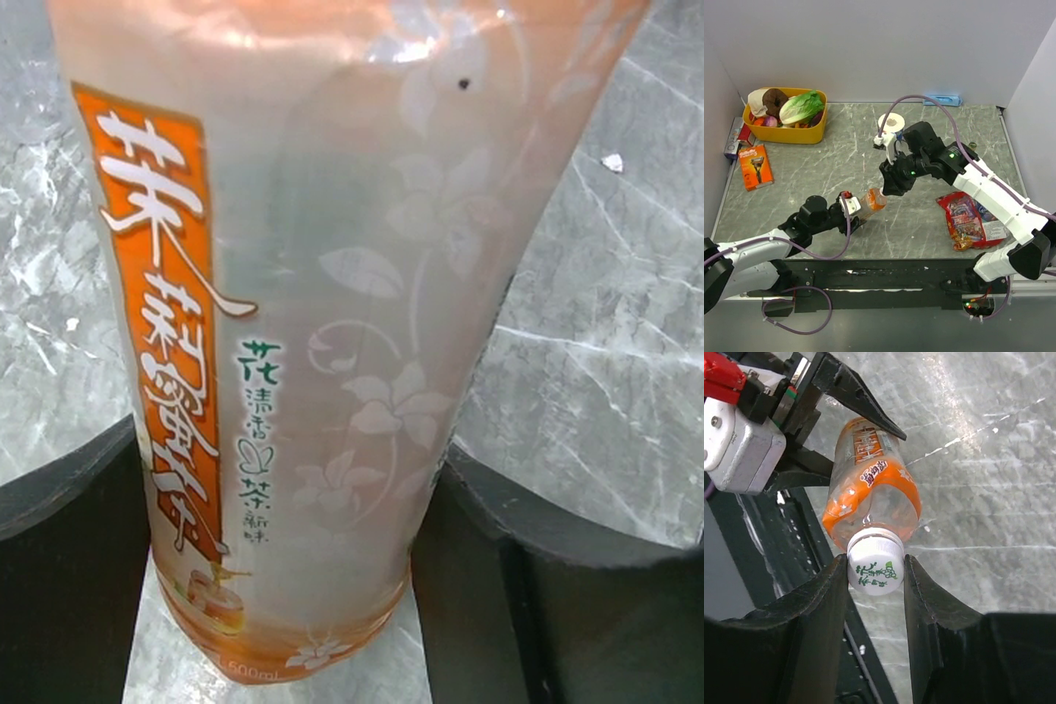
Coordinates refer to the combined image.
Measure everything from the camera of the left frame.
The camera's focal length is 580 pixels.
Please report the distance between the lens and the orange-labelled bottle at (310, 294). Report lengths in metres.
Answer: about 0.067 m
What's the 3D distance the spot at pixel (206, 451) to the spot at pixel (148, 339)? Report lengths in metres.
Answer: about 0.019 m
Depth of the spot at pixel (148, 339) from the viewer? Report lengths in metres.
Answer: about 0.078 m
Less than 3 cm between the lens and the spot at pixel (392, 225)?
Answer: no
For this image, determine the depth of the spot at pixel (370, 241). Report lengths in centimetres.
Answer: about 6.3 cm
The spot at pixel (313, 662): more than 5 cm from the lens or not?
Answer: yes
